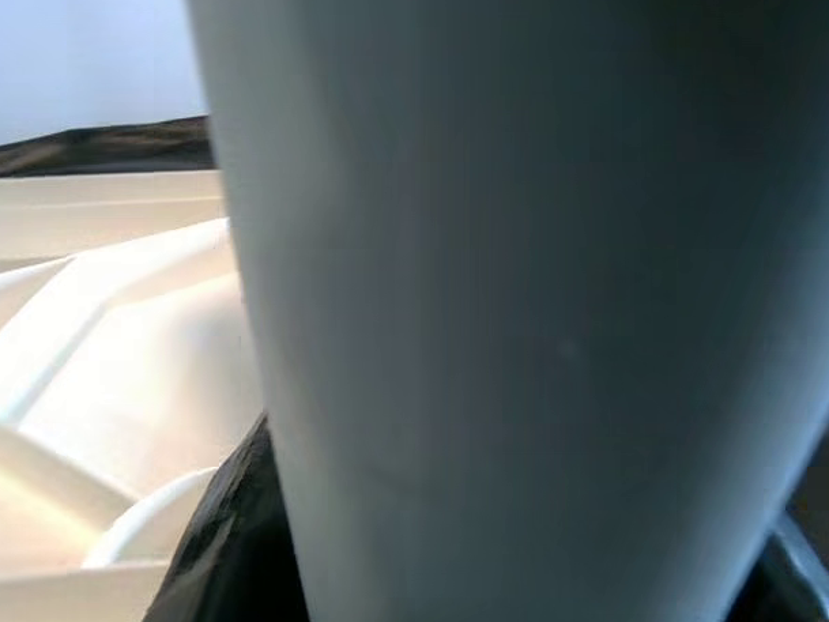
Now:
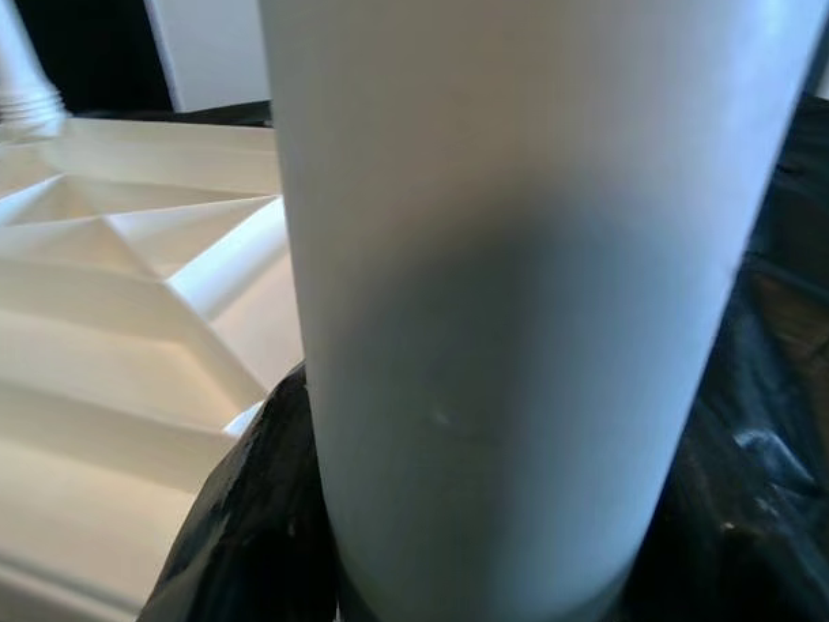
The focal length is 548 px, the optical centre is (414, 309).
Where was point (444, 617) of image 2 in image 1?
out of view
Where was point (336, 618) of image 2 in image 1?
out of view
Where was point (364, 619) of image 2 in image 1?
out of view
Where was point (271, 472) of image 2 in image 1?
on the gripper
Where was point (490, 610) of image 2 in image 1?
out of view
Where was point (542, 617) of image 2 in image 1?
out of view
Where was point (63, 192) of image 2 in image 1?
out of view
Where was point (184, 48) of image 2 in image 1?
out of view
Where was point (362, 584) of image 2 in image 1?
out of view
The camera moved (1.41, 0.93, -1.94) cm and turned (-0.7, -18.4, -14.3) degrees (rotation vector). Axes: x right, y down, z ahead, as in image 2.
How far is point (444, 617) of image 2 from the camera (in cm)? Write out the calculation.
Match in image 1: out of view, so can't triangulate
Depth ≈ 5.7 cm
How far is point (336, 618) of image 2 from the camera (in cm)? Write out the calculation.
Match in image 1: out of view, so can't triangulate
Depth ≈ 6.8 cm
